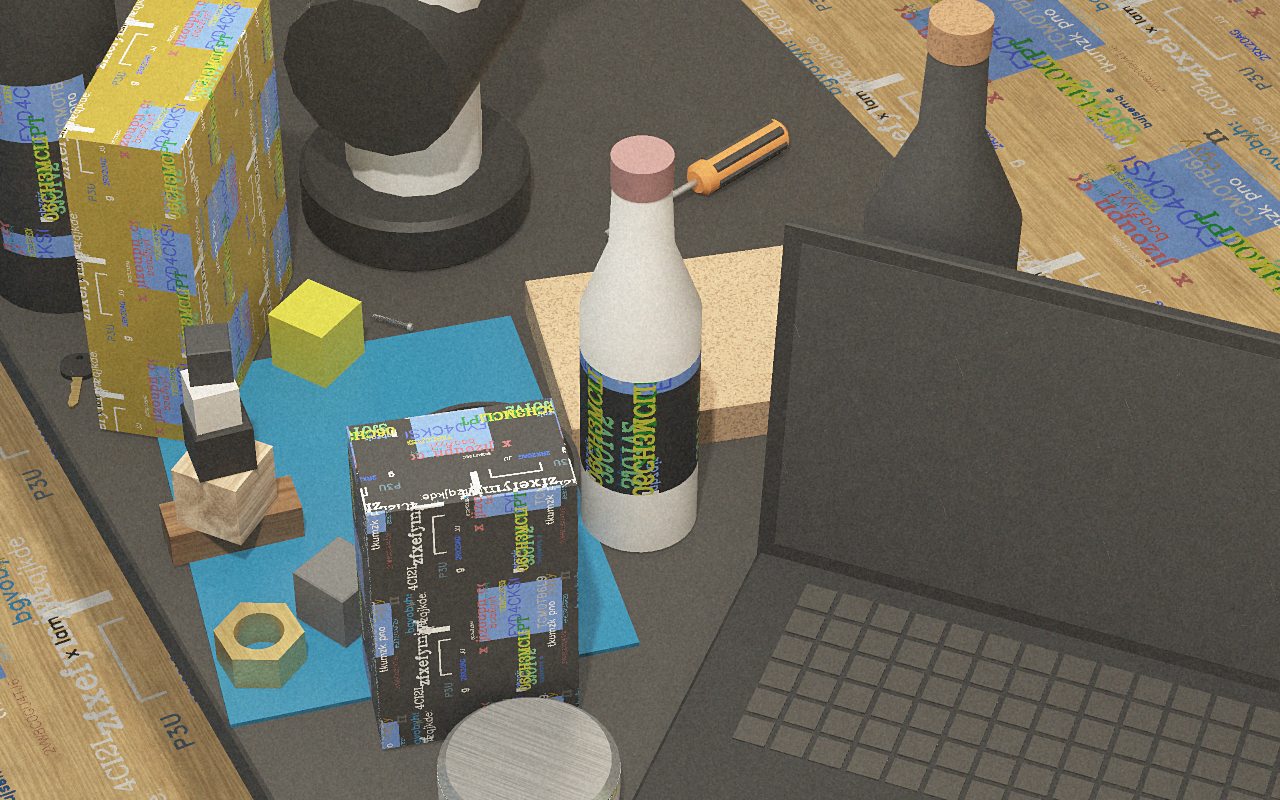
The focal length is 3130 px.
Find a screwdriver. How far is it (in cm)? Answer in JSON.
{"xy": [734, 159], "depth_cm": 181.7}
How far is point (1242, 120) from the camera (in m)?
2.940
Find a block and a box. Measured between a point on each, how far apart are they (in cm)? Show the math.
Block: pixel (220, 448), depth: about 153.8 cm
Box: pixel (464, 564), depth: about 142.5 cm
Gap in the image plane: about 13.6 cm
Depth gap = 153.8 - 142.5 = 11.3 cm
Distance = sqrt(gap in the image plane^2 + depth gap^2) = sqrt(13.6^2 + 11.3^2) = 17.7 cm
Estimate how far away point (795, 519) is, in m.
1.564
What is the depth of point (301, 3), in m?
1.965
